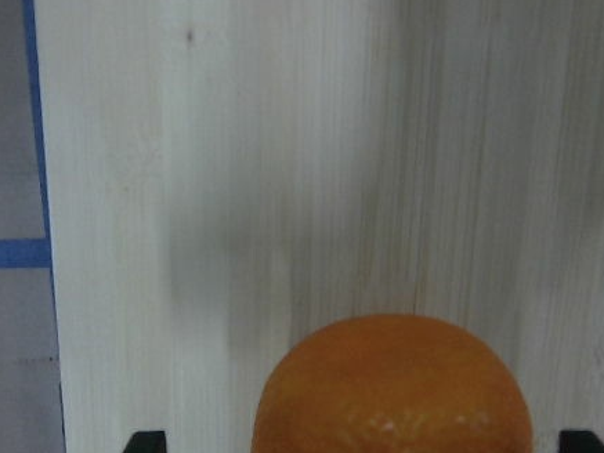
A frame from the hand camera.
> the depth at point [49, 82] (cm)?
18.5 centimetres.
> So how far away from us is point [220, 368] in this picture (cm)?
20.6 centimetres.
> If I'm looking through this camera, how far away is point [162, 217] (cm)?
19.4 centimetres.
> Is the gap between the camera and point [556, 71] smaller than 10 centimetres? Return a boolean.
False
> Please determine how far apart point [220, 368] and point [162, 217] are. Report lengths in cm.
5.2 centimetres.
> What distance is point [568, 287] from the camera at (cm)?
19.9 centimetres.
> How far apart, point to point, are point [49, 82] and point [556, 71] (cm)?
14.6 centimetres.
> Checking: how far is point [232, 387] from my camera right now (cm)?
20.8 centimetres.
